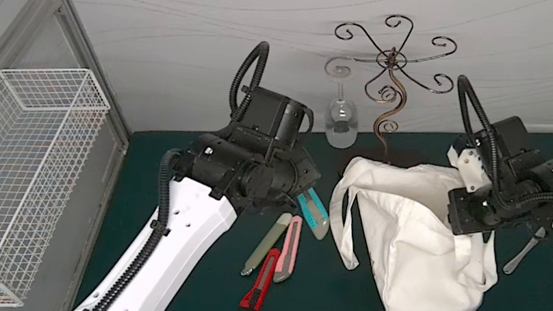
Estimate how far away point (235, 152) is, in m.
0.519
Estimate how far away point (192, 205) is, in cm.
48.7
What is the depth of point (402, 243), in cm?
76.7
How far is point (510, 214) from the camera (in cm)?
64.7
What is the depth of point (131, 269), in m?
0.444
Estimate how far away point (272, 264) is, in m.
0.996
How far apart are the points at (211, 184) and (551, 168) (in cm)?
37.5
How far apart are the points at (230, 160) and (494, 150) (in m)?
0.333
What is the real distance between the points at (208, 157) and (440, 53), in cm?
56.1
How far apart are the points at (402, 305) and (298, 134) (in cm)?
35.9
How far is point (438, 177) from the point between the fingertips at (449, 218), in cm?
7.1
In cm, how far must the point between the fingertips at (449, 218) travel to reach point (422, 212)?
8.2
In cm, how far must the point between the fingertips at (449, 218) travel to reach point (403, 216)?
10.5
